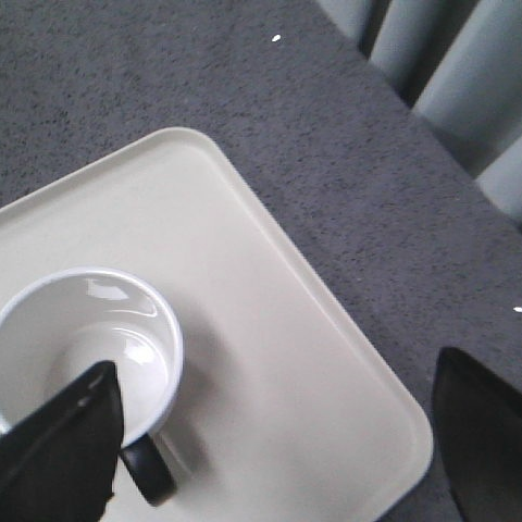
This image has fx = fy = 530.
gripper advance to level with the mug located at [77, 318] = 7.2 in
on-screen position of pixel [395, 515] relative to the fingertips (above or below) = below
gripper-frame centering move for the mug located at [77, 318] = left 4.6 in, down 3.1 in
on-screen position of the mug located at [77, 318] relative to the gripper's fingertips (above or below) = above
